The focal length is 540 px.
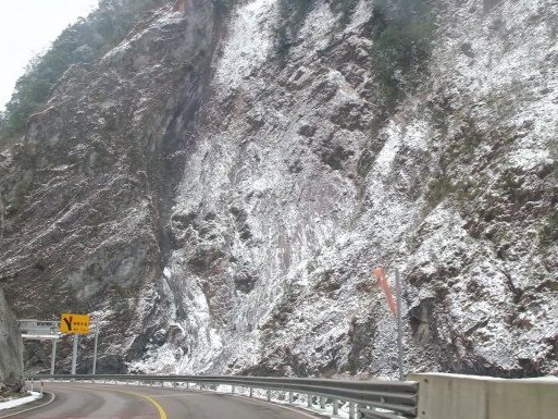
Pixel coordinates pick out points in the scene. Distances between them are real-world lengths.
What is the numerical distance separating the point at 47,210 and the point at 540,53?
4221cm

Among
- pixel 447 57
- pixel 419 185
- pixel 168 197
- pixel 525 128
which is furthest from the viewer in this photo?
pixel 168 197

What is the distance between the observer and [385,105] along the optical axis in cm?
4316

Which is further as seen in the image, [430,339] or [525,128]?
[525,128]

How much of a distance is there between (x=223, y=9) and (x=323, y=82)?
81.5 feet

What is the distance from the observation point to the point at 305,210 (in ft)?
138

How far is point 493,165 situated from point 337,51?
1008 inches

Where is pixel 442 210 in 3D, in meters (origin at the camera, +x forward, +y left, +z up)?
(29.65, -8.84, -0.06)

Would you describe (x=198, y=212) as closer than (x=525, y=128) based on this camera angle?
No

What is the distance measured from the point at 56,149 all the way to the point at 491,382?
55189mm

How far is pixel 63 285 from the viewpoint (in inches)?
1786

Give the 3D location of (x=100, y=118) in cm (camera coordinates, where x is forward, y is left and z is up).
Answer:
(5573, 1836, 940)

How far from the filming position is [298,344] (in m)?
30.7

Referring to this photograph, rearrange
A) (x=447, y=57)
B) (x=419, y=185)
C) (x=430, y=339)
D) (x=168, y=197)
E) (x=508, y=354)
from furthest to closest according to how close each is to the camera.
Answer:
(x=168, y=197), (x=447, y=57), (x=419, y=185), (x=430, y=339), (x=508, y=354)

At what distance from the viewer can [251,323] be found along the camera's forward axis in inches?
1478

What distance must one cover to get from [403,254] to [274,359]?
9.51m

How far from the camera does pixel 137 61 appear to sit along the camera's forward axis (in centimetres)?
6046

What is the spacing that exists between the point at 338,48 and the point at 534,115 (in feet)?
81.1

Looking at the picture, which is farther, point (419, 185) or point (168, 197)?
point (168, 197)

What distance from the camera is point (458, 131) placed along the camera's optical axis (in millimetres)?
34016

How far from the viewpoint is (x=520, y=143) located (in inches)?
1133

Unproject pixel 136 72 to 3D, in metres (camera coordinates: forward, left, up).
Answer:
(59.68, 15.69, 15.08)

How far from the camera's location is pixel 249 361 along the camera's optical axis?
32.5 meters
